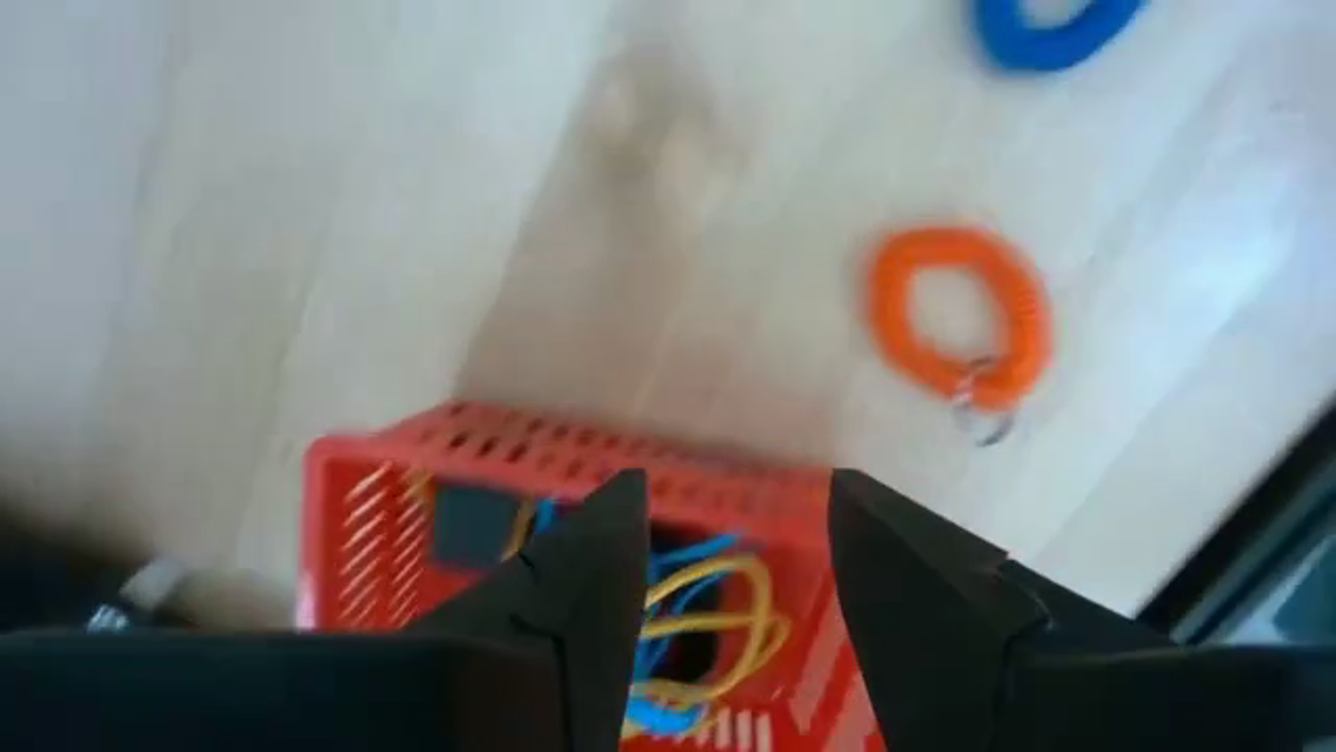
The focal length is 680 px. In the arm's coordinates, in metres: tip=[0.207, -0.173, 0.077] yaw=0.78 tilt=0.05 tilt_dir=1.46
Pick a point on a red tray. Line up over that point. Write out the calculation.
Red tray: at (376, 502)
Spot straight below the gripper: (699, 353)
Error right in the picture ≈ -0.084 m
Error up in the picture ≈ -0.029 m
Picture right, in the arm's axes = (cos(yaw), sin(yaw)) = (cos(0.78), sin(0.78)) = (0.711, 0.703)
Picture up, in the arm's axes = (-sin(yaw), cos(yaw)) = (-0.703, 0.711)
Move = error right · picture right + error up · picture up = -0.084 · (0.711, 0.703) + (-0.029) · (-0.703, 0.711) = (-0.039, -0.080) m
Target = tip + move = (0.207, -0.173) + (-0.039, -0.080) = (0.168, -0.253) m
Distance to move = √((-0.039)² + (-0.080)²) = 0.089 m
Lined up before moving (within 0.02 m)? 0.089 ≥ 0.02, so no
